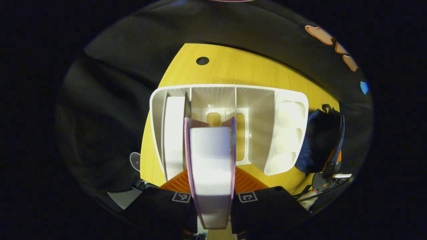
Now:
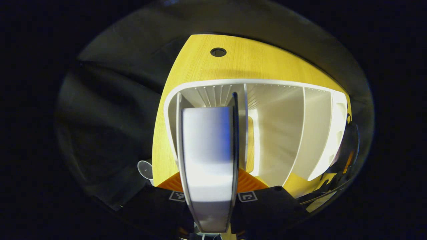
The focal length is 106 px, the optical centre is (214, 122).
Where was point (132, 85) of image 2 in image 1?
[133, 82]
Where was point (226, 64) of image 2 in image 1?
[207, 71]
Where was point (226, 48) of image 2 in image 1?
[210, 57]
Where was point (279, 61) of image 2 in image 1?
[256, 68]
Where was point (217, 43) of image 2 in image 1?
[204, 52]
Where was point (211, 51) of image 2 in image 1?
[197, 60]
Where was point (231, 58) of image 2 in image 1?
[212, 66]
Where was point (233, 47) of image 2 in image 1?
[216, 56]
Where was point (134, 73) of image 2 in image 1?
[136, 73]
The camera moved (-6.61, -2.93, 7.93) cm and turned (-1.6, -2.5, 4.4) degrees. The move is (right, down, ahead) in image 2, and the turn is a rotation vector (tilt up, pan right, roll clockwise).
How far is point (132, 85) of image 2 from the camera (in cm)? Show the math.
Match in image 1: (133, 82)
Lens distortion: too large to triangulate
Depth by eye: about 37.1 cm
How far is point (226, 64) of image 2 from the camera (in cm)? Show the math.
Match in image 1: (207, 71)
Lens distortion: too large to triangulate
Depth by eye: about 28.4 cm
